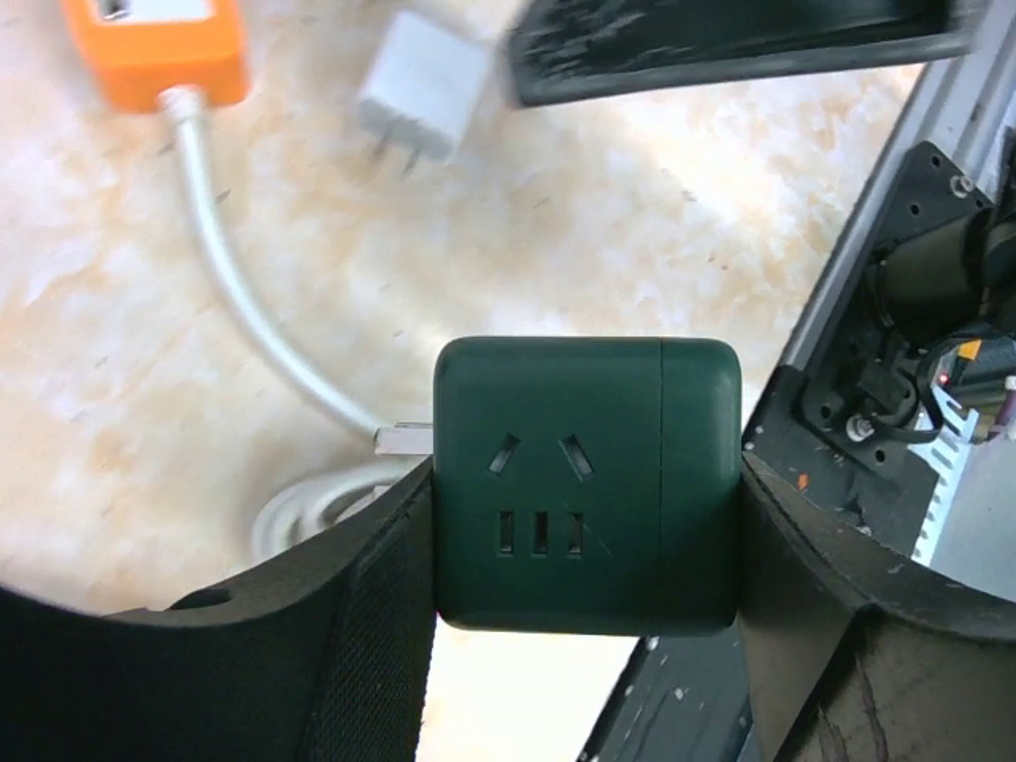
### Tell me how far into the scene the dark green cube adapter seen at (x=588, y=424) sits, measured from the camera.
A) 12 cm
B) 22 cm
A

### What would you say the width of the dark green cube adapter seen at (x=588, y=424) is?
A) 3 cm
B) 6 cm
B

